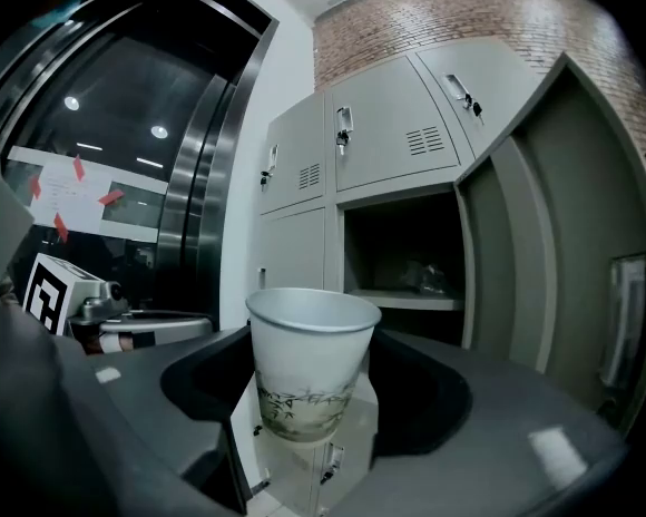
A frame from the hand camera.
1. Depth of the paper cup from the viewer?
Somewhere near 6.0cm.
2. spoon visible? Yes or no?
no
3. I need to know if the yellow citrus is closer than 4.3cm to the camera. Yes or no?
The camera can't see the yellow citrus from here.
